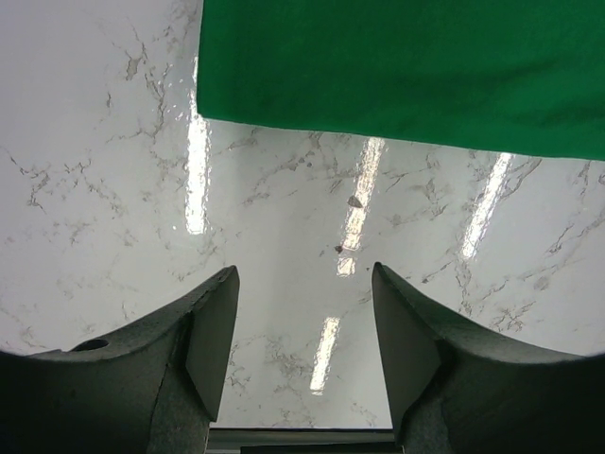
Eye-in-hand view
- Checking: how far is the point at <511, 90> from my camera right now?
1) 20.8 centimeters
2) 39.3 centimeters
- 1) 20.8 centimeters
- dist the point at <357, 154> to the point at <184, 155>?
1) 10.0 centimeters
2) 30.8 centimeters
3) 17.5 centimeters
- 1) 10.0 centimeters
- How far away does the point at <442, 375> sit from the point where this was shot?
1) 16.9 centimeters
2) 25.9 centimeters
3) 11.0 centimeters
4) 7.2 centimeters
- 4) 7.2 centimeters
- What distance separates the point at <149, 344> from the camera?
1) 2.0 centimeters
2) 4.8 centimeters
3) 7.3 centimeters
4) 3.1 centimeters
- 3) 7.3 centimeters
